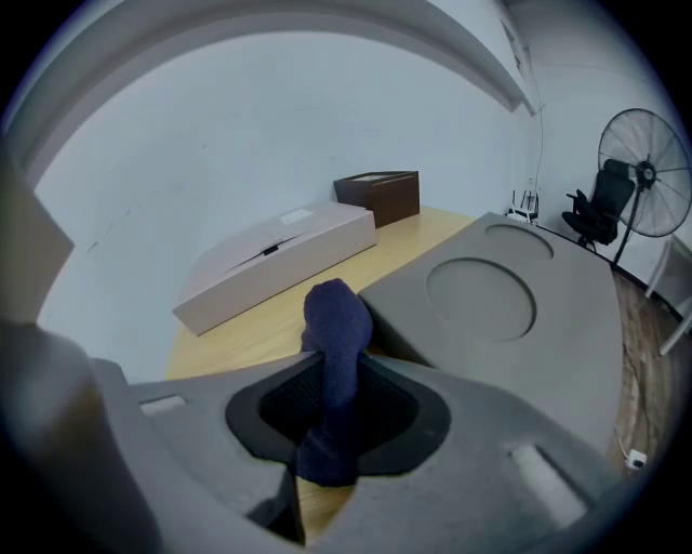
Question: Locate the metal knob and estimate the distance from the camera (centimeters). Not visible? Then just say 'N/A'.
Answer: N/A

Question: what is distance of point (395,203) to the camera
Round it.
Answer: 31 cm

Question: Distance to point (271,238) exceeds distance to the dark blue cloth at (335,357) by how much? Round it. Not visible? Then just say 'N/A'.
Answer: 14 cm

